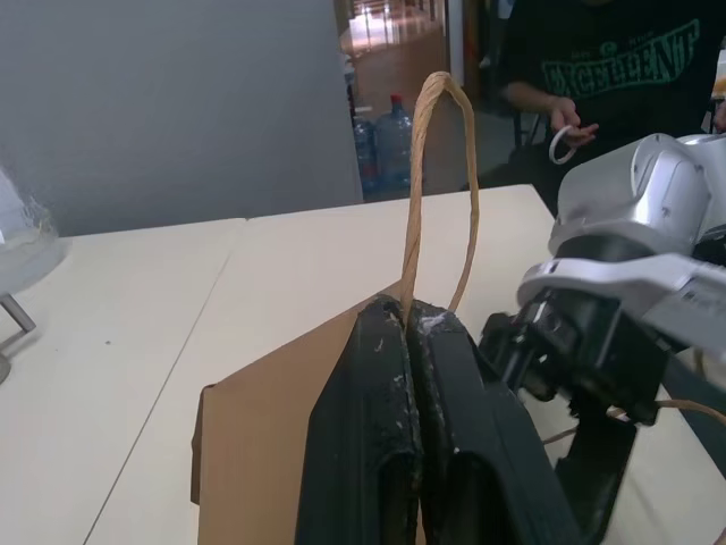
Q1. How much is the distance from the person near x=607, y=68 to the surface at x=556, y=52? I need it in inches. Use a full sentence.
A1. Taking depth into account, the person near x=607, y=68 and the surface at x=556, y=52 are 4.4 inches apart.

Q2. So how much further back is the person near x=607, y=68 than the surface at x=632, y=303, then? I need it in inches. Use a full sentence.
A2. The depth of the person near x=607, y=68 minus the depth of the surface at x=632, y=303 comes out to 29.8 inches.

Q3. closest to cam between the surface at x=556, y=52 and the surface at x=678, y=193? Use a full sentence.
A3. The nearer to the camera, of the surface at x=556, y=52 and the surface at x=678, y=193, is the surface at x=678, y=193.

Q4. Which is the closer of the two, the surface at x=413, y=326 or the surface at x=557, y=275? Use a full sentence.
A4. Of the two, the surface at x=413, y=326 and the surface at x=557, y=275, the one nearest the camera is the surface at x=413, y=326.

Q5. Verify: the surface at x=408, y=274 has smaller depth from the camera than the surface at x=506, y=32.
A5. yes

Q6. The surface at x=408, y=274 to the surface at x=632, y=303, how far? I need it in inches. Use a full sentence.
A6. Measured point to point, the surface at x=408, y=274 and the surface at x=632, y=303 are 4.4 inches apart.

